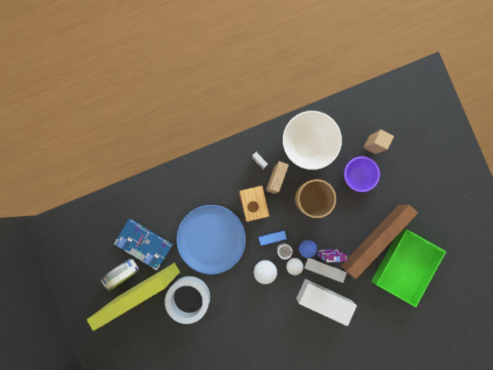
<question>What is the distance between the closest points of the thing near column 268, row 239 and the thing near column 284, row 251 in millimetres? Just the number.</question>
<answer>9</answer>
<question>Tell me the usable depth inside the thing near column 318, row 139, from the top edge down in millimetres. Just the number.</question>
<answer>69</answer>
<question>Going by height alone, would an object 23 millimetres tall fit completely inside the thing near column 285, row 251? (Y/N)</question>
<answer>Y.</answer>
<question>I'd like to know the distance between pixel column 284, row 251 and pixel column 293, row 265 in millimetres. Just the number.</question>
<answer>47</answer>
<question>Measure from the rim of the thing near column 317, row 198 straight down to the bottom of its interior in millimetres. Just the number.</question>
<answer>92</answer>
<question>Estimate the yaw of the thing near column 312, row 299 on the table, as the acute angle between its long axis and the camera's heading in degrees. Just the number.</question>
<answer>66</answer>
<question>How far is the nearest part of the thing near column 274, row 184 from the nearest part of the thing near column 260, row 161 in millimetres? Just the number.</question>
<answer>18</answer>
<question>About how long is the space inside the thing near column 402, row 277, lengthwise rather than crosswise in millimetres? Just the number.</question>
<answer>144</answer>
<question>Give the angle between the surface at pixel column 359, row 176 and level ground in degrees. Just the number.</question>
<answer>2</answer>
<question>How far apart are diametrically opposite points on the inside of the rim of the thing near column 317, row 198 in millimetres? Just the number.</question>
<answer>80</answer>
